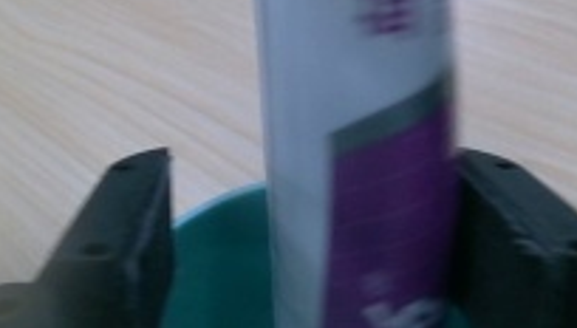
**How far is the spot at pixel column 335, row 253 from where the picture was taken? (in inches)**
It's about 3 in away.

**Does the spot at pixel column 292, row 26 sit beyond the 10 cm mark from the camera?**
No

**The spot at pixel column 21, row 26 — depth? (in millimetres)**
Depth: 344 mm.

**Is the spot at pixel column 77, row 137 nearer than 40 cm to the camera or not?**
Yes

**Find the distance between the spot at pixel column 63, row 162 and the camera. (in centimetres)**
Estimated at 27 cm.

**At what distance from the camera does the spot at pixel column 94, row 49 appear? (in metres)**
Around 0.32 m.

